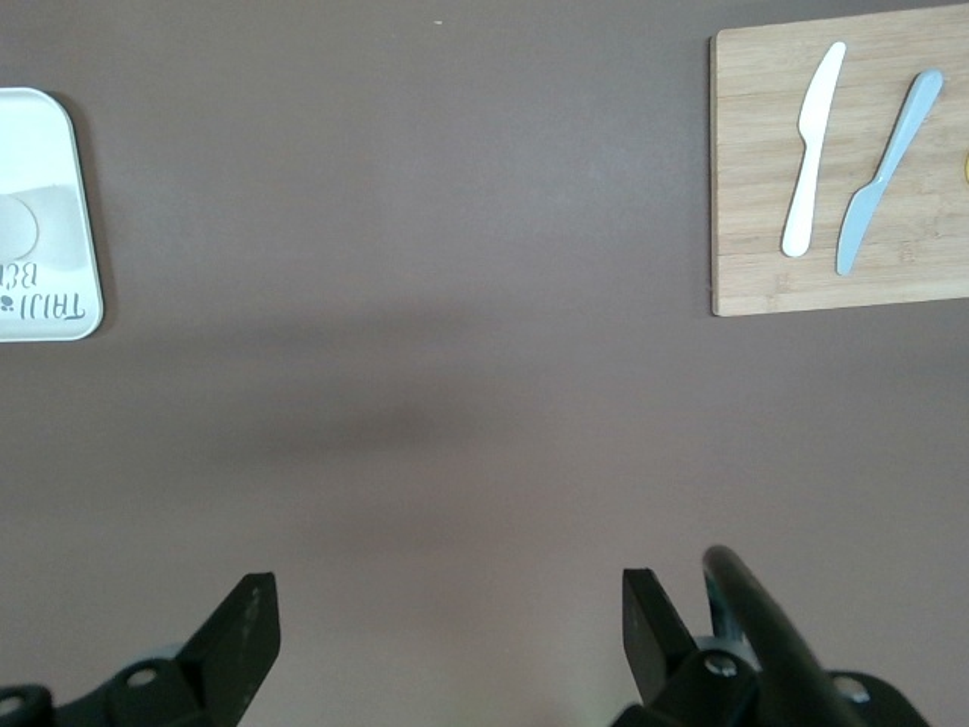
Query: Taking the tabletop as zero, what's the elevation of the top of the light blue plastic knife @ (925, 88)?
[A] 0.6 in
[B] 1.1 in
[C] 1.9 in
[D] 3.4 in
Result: A
